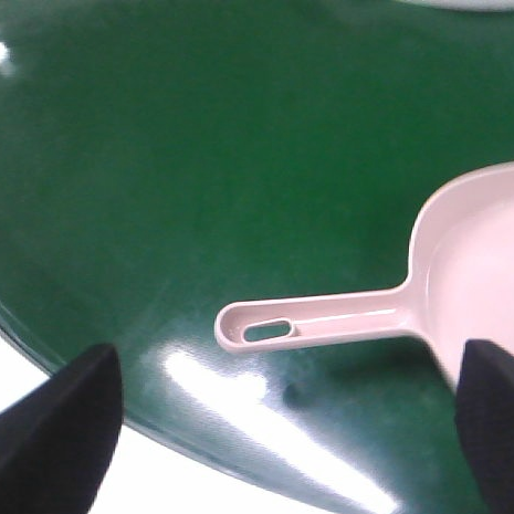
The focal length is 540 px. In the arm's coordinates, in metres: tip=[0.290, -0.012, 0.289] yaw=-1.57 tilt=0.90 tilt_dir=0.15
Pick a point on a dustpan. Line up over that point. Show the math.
Dustpan: pixel (506, 278)
Spot straight below the gripper: (357, 488)
Gap right in the picture ≈ 0.118 m
Gap up in the picture ≈ 0.142 m
Picture right, in the arm's axes = (cos(yaw), sin(yaw)) = (cos(-1.57), sin(-1.57)) = (0.001, -1.000)
Picture up, in the arm's axes = (-sin(yaw), cos(yaw)) = (1.000, 0.001)
Move = gap right × picture right + gap up × picture up = 0.118 × (0.001, -1.000) + 0.142 × (1.000, 0.001) = (0.142, -0.118) m
New position = tip + move = (0.290, -0.012) + (0.142, -0.118) = (0.432, -0.130) m
Distance to move = √(0.142² + (-0.118)²) = 0.185 m
Lined up before the move (within 0.02 m)? 0.185 ≥ 0.02, so no
